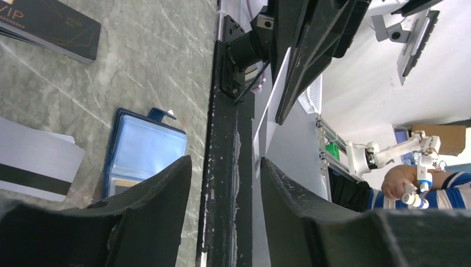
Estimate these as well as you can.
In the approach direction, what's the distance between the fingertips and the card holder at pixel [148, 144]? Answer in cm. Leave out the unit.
9.7
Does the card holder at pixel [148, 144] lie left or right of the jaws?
left
